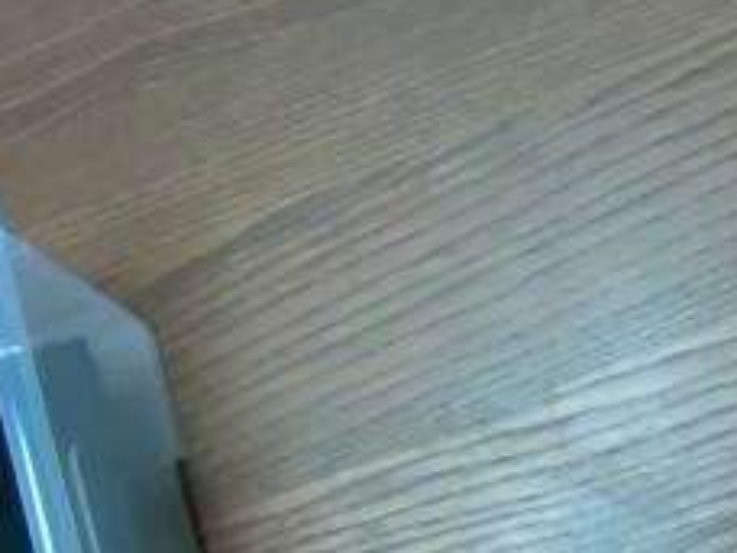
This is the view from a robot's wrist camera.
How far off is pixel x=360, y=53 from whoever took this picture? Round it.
Looks like 49 centimetres.

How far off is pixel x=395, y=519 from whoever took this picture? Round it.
Looks like 43 centimetres.

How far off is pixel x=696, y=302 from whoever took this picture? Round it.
Looks like 41 centimetres.

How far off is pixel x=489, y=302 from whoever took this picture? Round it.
Looks like 44 centimetres.

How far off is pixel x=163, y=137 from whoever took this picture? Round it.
Looks like 51 centimetres.

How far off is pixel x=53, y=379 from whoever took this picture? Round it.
Looks like 36 centimetres.

